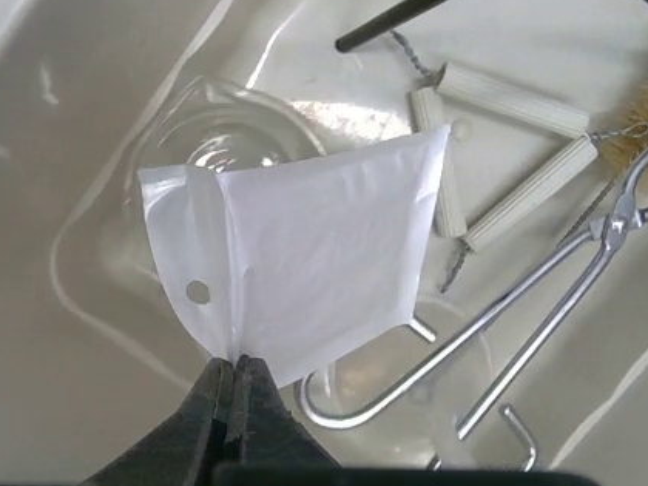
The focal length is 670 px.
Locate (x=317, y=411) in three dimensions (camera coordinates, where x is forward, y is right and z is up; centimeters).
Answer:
(24.2, -0.3, -6.2)

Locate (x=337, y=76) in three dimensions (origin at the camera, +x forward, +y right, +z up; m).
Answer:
(0.247, 0.004, 0.060)

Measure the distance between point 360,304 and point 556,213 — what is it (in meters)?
0.130

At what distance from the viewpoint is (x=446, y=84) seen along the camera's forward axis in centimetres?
24.8

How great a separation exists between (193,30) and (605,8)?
0.148 metres

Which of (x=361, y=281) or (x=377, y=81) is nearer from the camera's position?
(x=361, y=281)

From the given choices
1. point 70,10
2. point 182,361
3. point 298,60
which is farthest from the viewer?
point 298,60

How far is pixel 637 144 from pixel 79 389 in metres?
0.211

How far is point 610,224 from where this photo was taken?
252mm

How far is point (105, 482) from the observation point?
0.255 feet

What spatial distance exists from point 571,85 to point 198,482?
227mm

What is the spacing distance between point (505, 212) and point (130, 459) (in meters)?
0.195

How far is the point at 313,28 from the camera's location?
0.245m

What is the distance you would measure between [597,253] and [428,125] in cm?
7.9

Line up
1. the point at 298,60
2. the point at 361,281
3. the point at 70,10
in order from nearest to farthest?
the point at 70,10, the point at 361,281, the point at 298,60

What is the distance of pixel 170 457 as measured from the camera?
85 mm

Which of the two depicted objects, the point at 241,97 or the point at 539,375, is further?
the point at 539,375

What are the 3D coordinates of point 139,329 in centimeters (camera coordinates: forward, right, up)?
(22.2, -6.3, -2.9)

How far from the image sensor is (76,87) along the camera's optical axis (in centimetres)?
13.9

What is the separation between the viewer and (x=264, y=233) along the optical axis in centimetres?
13.8

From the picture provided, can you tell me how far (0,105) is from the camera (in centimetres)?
11.1

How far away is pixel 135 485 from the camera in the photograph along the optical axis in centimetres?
7.4

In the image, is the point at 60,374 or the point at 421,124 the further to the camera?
the point at 421,124
